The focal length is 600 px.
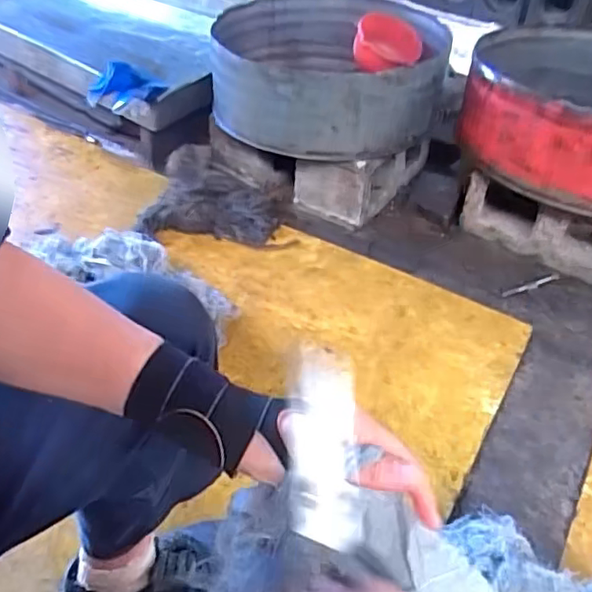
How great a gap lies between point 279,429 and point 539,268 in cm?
101.9

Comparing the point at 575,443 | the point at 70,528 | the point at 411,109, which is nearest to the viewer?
the point at 70,528

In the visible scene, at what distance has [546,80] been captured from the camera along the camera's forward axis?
1328mm

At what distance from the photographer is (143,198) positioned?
4.690 ft

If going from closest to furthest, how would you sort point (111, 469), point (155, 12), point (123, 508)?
point (111, 469), point (123, 508), point (155, 12)

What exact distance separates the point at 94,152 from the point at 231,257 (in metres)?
0.571

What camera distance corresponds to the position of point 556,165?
1077mm

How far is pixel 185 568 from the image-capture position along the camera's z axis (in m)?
0.747

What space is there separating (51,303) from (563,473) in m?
0.825

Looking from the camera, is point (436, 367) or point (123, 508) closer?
point (123, 508)

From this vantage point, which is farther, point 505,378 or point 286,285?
point 286,285

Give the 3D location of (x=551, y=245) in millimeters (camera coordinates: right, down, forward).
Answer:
(532, -109, 1242)

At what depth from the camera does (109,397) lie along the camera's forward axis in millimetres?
388

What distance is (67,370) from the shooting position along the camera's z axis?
1.226 feet

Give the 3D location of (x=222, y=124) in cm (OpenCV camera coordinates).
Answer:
(-17.2, -40.3, 135.4)

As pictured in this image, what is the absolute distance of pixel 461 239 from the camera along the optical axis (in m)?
1.301

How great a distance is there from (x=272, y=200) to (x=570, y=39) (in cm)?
77.4

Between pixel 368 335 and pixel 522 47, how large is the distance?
77.9 centimetres

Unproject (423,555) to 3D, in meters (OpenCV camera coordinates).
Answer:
(0.085, 0.170, 0.421)

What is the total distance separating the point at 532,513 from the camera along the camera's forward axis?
2.902 ft

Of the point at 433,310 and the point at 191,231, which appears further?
the point at 191,231

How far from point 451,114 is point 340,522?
157.8 centimetres

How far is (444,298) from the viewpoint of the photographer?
1182 mm
